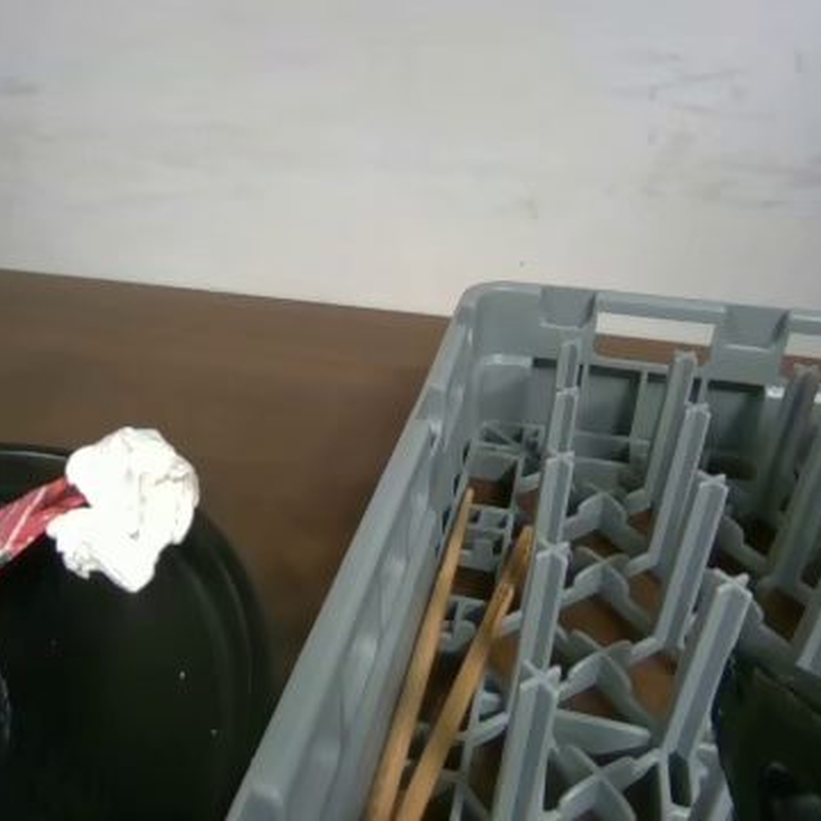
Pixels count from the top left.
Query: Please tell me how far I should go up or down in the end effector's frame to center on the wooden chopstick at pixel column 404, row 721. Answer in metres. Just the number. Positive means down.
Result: 0.135
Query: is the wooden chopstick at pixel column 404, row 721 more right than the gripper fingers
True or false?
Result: True.
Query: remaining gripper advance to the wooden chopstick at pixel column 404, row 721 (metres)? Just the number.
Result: 0.116
